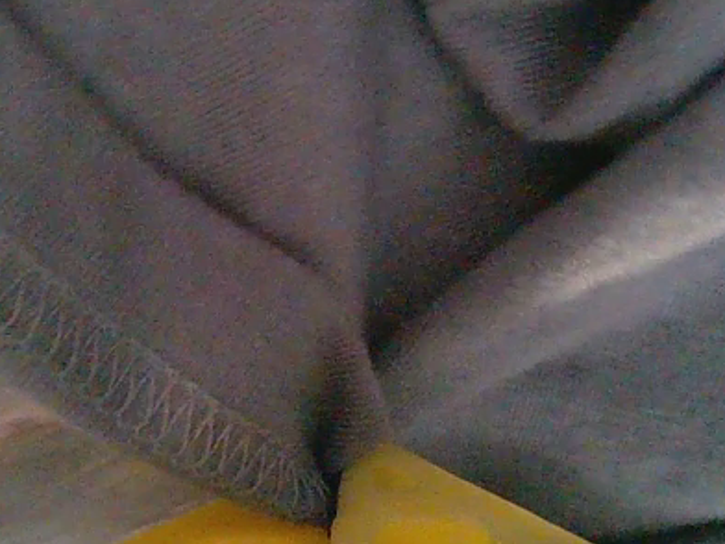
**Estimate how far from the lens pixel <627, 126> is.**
approximately 8.9 centimeters

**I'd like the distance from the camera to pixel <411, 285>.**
approximately 9.5 centimeters

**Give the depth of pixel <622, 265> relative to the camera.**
approximately 9.2 centimeters

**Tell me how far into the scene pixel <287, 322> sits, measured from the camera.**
approximately 8.8 centimeters

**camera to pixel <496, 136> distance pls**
approximately 9.0 centimeters

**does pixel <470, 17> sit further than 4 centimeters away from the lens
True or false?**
true

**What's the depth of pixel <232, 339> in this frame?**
approximately 8.5 centimeters

